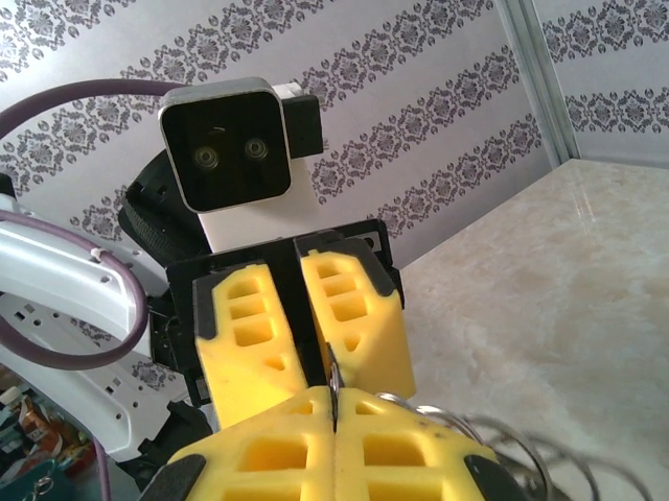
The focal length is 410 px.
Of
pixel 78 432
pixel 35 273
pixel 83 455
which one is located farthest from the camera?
pixel 78 432

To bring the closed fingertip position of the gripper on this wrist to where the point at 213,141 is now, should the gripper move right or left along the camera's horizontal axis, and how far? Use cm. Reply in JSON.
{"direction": "left", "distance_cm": 4.4}

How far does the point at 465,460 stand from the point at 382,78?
0.720 metres

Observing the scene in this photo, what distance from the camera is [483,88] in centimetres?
74.0

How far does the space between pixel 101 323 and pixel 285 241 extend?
20.6cm

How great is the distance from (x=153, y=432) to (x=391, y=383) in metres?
0.393

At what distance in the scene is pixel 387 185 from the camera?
29.80 inches

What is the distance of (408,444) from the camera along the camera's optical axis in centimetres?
7.1

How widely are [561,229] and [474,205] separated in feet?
0.727

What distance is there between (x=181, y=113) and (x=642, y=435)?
0.403 m

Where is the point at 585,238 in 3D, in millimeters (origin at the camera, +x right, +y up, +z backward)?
(343, 23, -557)

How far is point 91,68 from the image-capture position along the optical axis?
601 millimetres

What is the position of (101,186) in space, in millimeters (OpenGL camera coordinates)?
(-372, 110, -652)

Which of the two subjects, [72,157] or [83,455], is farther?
[83,455]

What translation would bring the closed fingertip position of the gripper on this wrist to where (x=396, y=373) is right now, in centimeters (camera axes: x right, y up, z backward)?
(1.7, 0.2, -2.3)

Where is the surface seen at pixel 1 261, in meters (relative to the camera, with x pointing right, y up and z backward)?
(-0.242, -0.005, -0.296)

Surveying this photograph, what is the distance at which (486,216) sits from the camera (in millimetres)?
747

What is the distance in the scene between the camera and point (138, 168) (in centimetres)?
65.5

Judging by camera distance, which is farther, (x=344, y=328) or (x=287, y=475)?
(x=344, y=328)

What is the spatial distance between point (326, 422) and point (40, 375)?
406 mm

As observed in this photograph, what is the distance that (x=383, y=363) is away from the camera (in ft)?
0.366

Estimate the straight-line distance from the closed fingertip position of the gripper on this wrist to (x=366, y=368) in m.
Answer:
0.015

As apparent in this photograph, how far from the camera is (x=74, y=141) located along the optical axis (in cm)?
62.5

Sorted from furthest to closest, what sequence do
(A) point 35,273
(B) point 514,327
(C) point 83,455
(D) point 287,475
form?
1. (C) point 83,455
2. (B) point 514,327
3. (A) point 35,273
4. (D) point 287,475

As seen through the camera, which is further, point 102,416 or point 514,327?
point 514,327

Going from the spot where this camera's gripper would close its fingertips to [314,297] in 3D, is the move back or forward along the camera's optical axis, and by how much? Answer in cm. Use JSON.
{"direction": "forward", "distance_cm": 3.5}

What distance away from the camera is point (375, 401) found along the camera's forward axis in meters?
0.082
